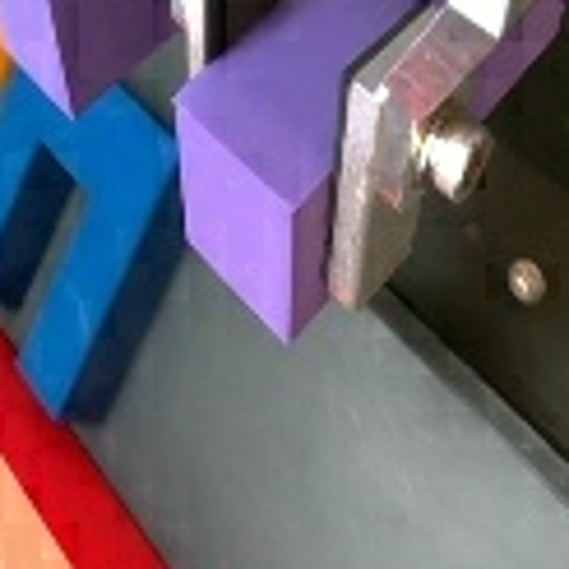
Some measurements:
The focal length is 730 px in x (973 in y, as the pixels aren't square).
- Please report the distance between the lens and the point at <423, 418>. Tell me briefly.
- 259 mm or so.
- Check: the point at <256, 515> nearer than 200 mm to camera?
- no
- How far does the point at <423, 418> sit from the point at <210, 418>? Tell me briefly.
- My estimate is 89 mm.
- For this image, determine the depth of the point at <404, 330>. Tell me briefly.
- I'd say 215 mm.
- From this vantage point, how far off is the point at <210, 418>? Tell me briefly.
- Roughly 297 mm from the viewpoint.
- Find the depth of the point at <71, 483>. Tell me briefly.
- Around 294 mm.
